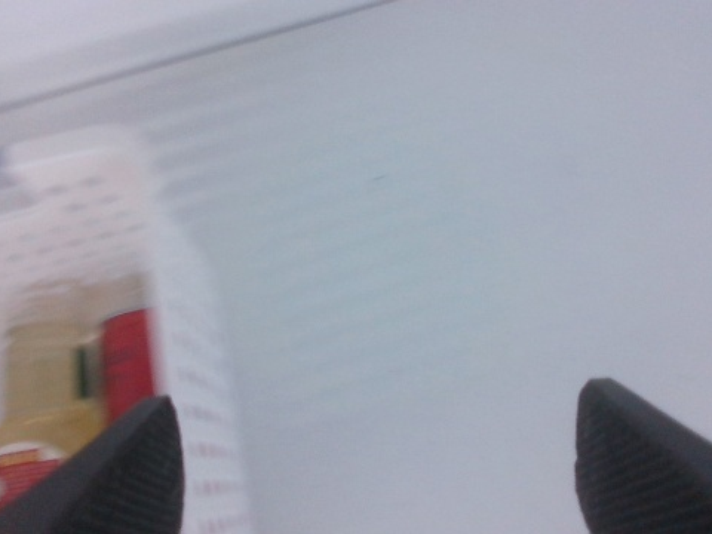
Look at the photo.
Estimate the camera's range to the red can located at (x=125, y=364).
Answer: 37.2 centimeters
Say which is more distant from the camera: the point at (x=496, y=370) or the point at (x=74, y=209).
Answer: the point at (x=496, y=370)
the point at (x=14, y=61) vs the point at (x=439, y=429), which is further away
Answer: the point at (x=14, y=61)
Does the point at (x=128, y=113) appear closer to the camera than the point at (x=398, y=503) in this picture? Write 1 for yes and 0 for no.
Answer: 0
